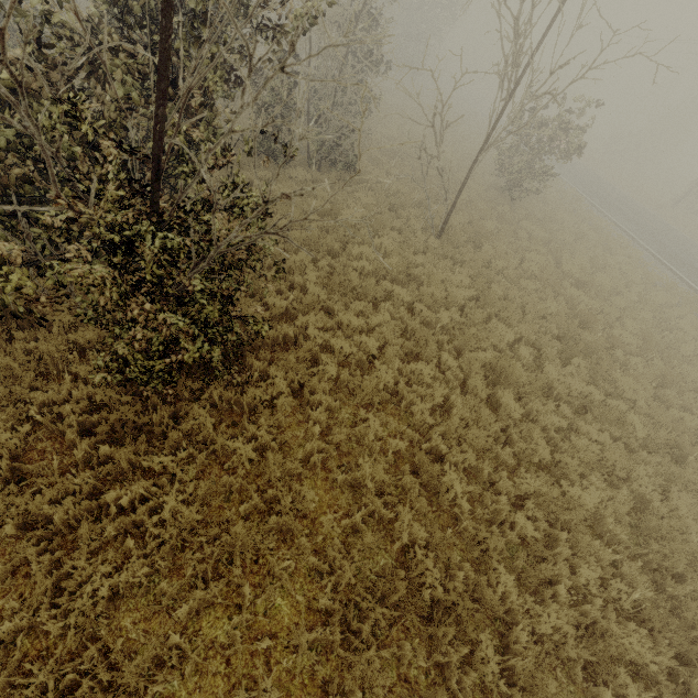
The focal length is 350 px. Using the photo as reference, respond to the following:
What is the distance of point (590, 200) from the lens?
2342 centimetres

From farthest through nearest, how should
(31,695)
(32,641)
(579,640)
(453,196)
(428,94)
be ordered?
(428,94), (453,196), (579,640), (32,641), (31,695)

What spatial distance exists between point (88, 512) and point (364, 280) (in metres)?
6.64

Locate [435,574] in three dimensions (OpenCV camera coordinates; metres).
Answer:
(1.06, 2.76, 4.32)

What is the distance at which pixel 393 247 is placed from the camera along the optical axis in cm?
1026

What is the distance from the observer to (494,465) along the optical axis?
6.47 metres

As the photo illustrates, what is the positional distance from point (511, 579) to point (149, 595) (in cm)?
447

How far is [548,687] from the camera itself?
375 cm

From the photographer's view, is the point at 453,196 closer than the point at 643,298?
No

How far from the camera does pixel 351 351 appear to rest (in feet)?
23.5

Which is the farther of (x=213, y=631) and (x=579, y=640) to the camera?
(x=579, y=640)

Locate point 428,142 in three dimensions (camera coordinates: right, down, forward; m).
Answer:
(4.84, -12.54, 21.39)

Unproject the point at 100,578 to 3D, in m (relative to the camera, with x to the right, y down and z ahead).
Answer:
(-2.65, 2.45, 3.76)

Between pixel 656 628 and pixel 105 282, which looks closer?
pixel 105 282

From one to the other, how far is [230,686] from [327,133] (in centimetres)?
1407

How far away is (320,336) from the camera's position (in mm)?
7008

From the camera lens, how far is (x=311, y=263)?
8812mm

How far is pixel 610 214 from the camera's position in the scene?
2214cm

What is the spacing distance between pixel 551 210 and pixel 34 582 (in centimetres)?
2108

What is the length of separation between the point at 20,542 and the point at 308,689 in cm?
354

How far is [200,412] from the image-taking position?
5.03 metres

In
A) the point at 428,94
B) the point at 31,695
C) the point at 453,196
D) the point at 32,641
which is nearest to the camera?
the point at 31,695
